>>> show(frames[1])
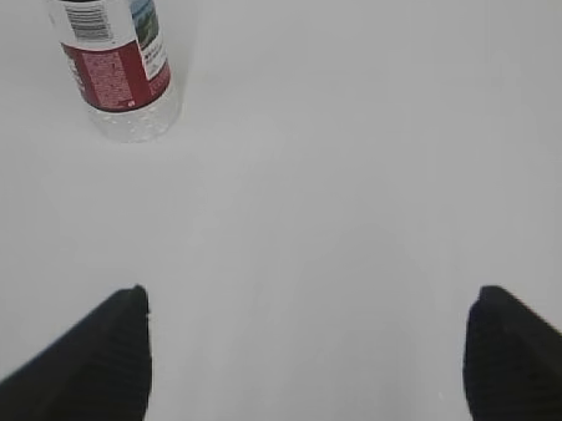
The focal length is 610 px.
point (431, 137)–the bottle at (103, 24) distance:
236 millimeters
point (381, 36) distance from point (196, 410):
332 millimeters
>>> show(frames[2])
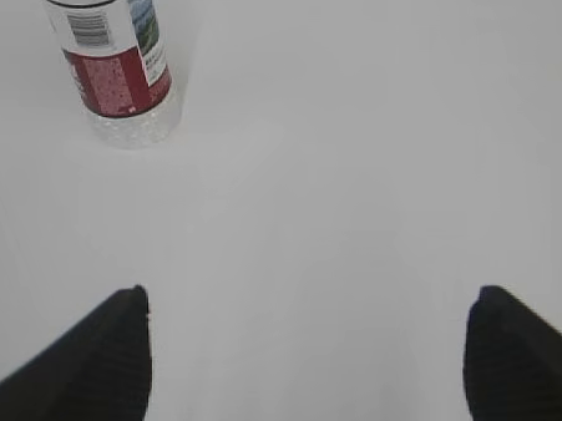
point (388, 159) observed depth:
437 millimeters
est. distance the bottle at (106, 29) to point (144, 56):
34 millimeters
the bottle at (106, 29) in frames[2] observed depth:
360 millimeters
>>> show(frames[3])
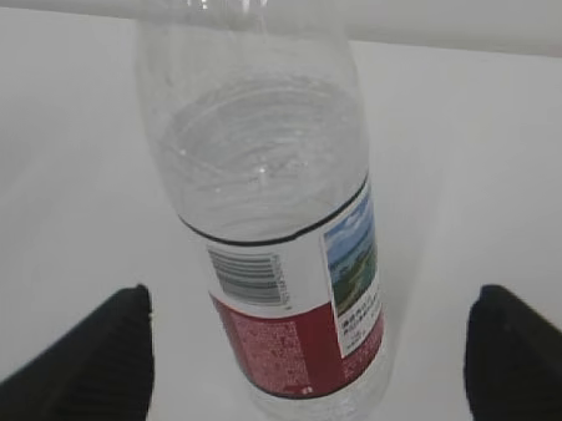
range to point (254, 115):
159 millimeters
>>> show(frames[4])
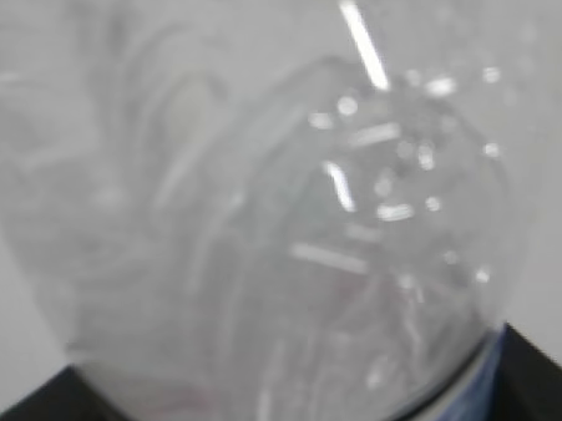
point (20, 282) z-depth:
320 millimeters
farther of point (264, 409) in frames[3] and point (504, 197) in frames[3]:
point (504, 197) in frames[3]
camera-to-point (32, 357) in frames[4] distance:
330 millimeters
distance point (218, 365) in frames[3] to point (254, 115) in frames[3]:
165 millimeters
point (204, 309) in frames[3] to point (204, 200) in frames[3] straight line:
157 millimeters
